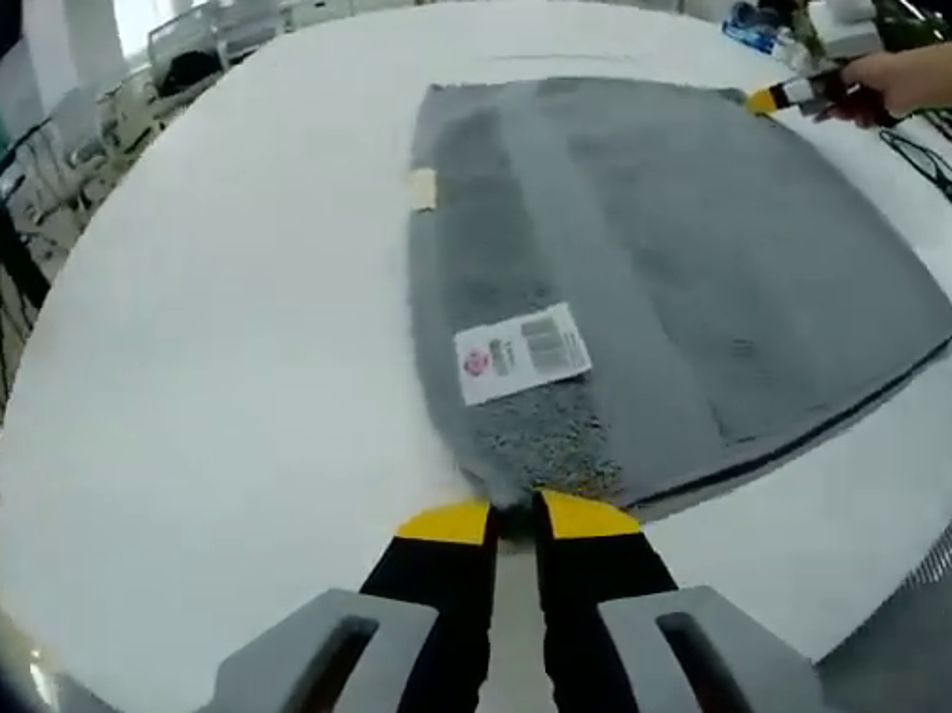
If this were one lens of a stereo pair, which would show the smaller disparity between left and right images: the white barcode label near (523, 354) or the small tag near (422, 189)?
the small tag
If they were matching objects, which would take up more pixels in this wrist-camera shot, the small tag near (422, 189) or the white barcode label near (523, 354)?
the white barcode label
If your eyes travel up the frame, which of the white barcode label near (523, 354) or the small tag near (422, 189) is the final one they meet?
the small tag
